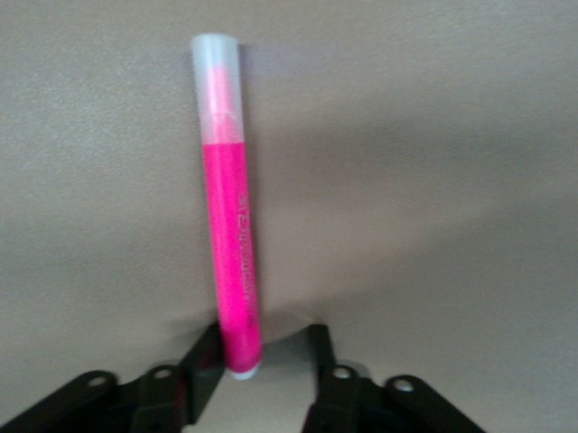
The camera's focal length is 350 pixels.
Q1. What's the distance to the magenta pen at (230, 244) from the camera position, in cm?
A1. 12.6

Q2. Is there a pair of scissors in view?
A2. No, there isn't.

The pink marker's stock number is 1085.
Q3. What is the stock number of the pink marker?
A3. 1085

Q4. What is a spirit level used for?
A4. It is used to check whether a surface is perfectly horizontal or vertical.

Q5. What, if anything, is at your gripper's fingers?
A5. The lower end of a bright pink pen or marker is right by the left finger, but the fingers are open and not clearly gripping it.

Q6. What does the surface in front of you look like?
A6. It is a plain, greyish-beige surface with soft shadows across it.

